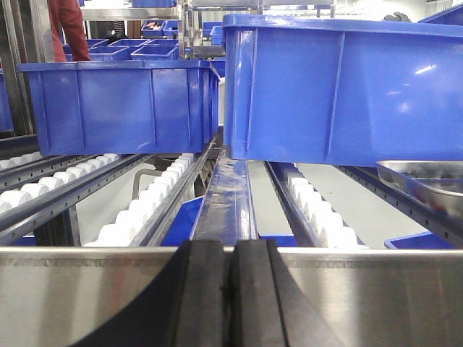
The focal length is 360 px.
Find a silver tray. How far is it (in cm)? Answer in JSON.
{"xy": [445, 177], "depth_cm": 43.1}
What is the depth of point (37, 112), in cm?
67.3
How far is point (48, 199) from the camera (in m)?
0.435
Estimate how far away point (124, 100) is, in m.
0.659
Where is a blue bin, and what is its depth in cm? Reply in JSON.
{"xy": [333, 92], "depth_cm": 44.1}
